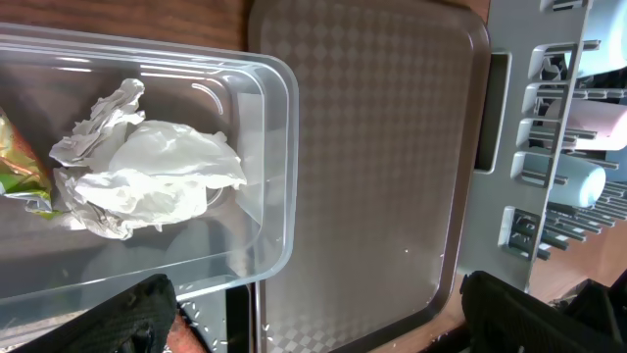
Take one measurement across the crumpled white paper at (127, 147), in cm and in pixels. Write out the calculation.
Physical size ~ 8.9 cm
Opposite edges: (97, 104), (181, 221)
Size in the image = sqrt((181 - 97)**2 + (221 - 104)**2) = 144 px
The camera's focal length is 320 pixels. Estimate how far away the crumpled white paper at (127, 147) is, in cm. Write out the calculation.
Distance from the camera = focal length * physical size / size in the image = 320 * 8.9 / 144 = 19.8 cm
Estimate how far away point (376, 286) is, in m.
0.400
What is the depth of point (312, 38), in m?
0.276
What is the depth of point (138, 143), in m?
0.191
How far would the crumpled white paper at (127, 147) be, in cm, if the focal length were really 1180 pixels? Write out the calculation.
Distance from the camera = focal length * physical size / size in the image = 1180 * 8.9 / 144 = 72.9 cm
